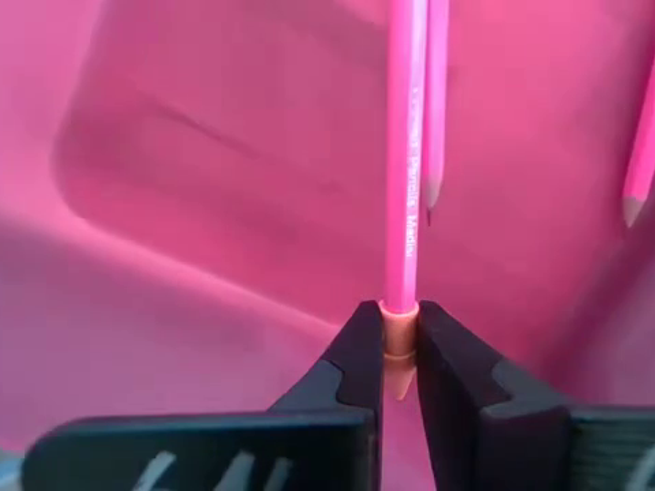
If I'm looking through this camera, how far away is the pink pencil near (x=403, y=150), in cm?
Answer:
About 8.7cm.
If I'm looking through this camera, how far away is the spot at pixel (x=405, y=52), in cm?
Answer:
About 8.2cm.
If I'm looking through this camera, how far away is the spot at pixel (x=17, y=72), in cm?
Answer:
About 11.5cm.
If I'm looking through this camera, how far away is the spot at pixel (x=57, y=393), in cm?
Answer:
About 15.2cm.
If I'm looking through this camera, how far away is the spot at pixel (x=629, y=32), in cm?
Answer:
About 12.0cm.
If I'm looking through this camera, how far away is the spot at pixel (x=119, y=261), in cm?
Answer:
About 13.6cm.
